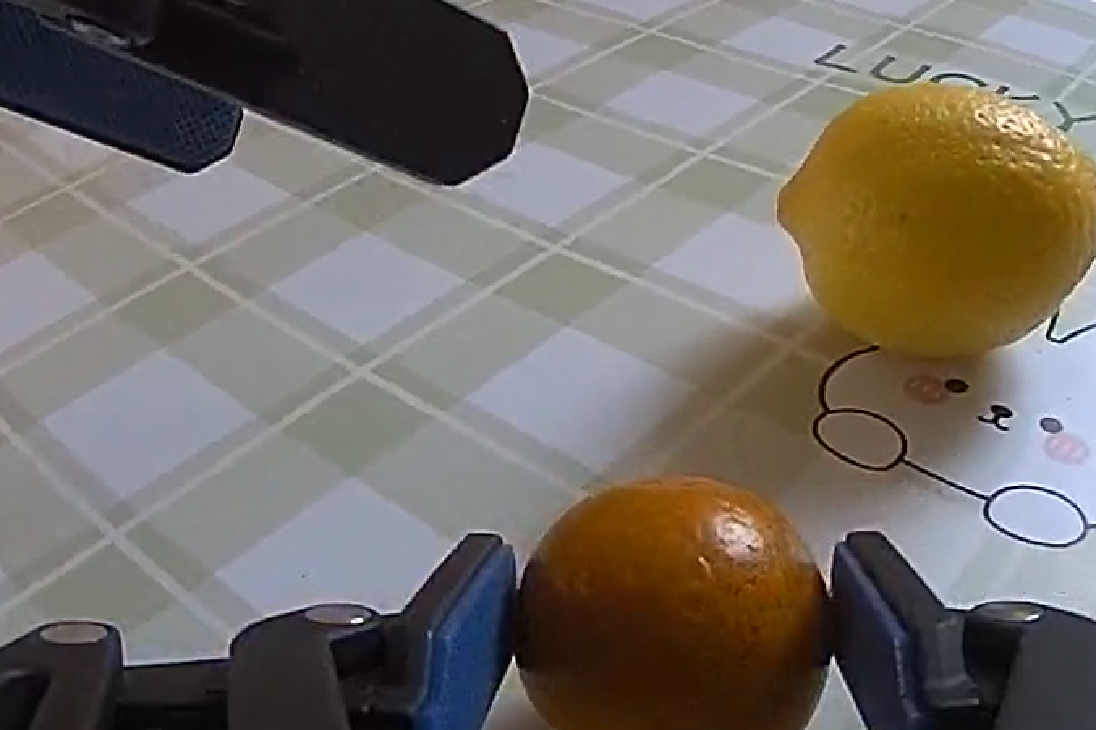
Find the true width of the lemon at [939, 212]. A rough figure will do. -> 5 centimeters
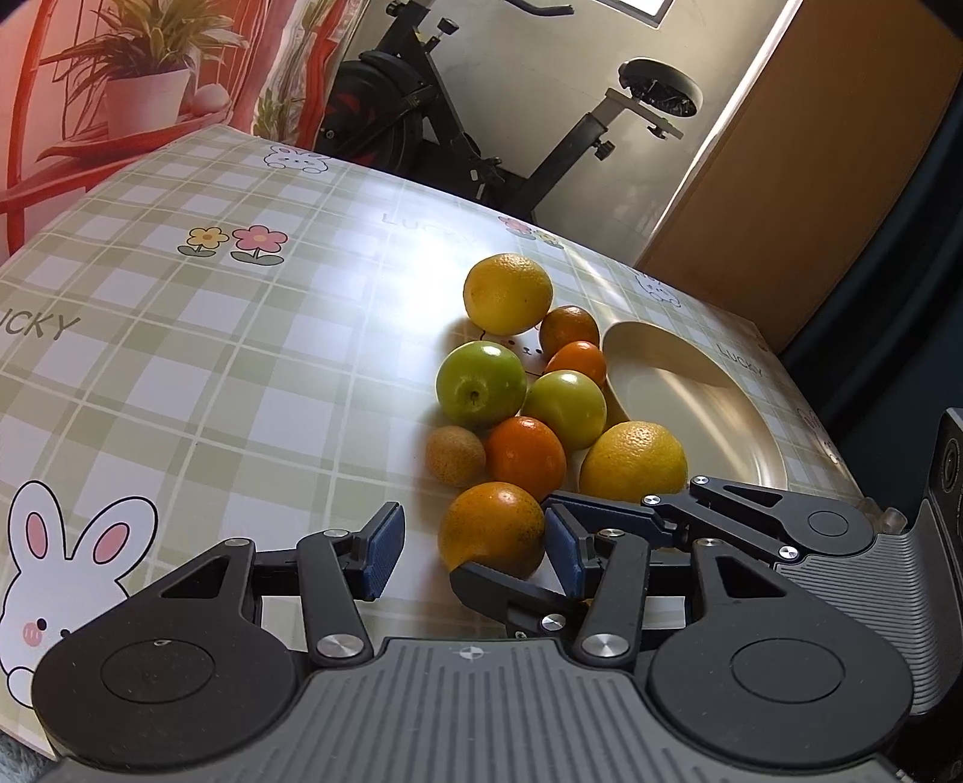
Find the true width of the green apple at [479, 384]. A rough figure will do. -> 4 centimeters
